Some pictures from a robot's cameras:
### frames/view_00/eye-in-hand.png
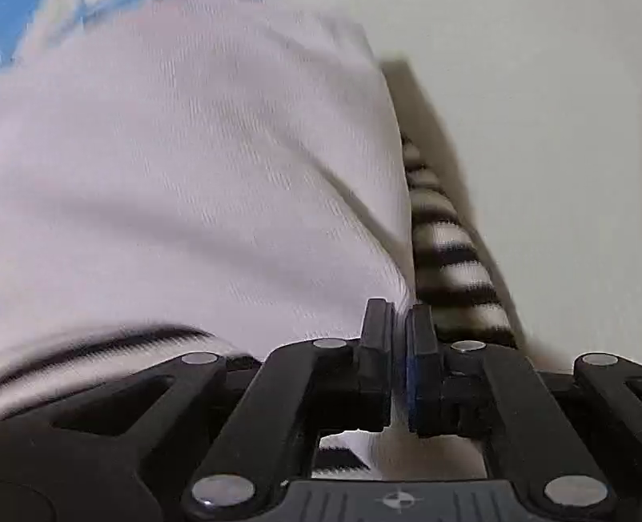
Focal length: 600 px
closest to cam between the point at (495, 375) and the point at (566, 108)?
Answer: point at (495, 375)
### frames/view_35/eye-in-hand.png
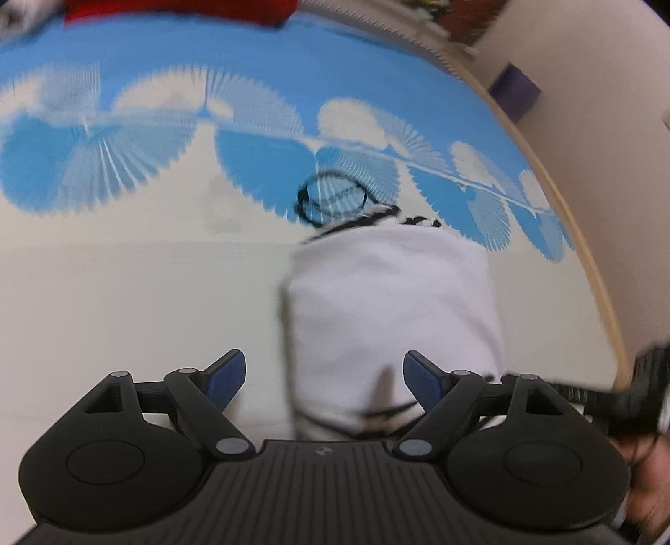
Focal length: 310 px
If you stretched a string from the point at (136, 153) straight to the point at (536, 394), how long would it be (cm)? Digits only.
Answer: 38.5
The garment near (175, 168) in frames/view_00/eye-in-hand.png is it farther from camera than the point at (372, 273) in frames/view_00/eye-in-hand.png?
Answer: yes
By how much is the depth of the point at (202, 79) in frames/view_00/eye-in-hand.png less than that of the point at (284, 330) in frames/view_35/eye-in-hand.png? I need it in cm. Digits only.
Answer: 7.1
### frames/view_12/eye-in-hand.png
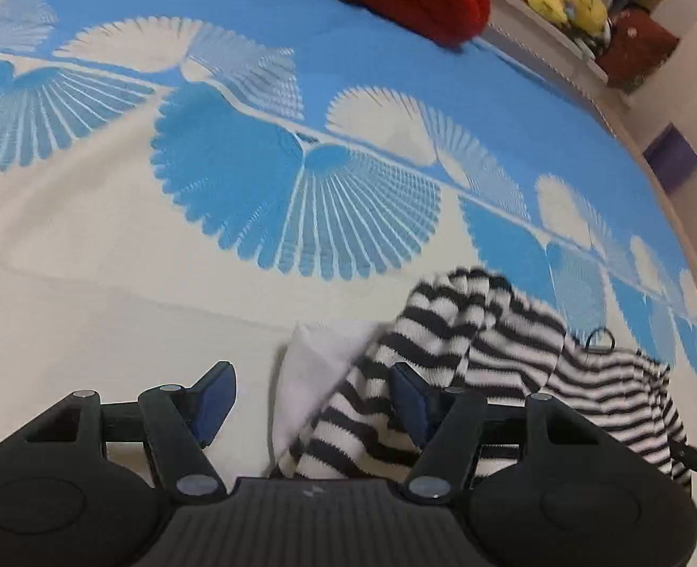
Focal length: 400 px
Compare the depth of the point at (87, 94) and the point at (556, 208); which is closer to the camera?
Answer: point at (87, 94)
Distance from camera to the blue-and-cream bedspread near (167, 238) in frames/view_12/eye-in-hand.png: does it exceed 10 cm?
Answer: yes
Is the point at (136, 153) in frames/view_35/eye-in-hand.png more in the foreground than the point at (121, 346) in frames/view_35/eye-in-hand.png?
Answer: no
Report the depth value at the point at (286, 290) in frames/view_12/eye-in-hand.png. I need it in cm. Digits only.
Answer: 24.9
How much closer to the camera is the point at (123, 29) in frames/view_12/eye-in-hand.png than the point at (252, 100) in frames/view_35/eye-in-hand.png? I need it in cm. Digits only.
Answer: 8.7
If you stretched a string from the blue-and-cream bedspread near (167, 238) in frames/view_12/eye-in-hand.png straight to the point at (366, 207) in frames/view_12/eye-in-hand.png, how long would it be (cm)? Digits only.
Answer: 16.3
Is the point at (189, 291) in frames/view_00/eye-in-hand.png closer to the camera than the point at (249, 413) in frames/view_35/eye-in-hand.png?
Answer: yes
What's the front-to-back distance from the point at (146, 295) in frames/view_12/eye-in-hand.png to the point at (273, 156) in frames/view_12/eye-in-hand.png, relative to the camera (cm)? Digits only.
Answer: 9.9
